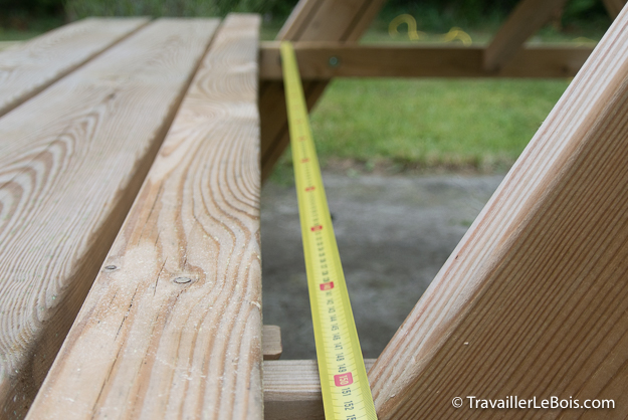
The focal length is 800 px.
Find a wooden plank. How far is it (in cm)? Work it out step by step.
Position in the image: (419, 60)
Edges: (259, 60), (585, 60)
Size in pixels = 585 - 259 = 326 px
Physical size ≈ 75.0 cm
Distance from the camera = focal length × physical size / size in pixels = 800 × 75.0 / 326 = 184.0 cm
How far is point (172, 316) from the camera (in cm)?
94.7
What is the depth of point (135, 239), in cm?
100.4
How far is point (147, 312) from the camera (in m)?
0.949
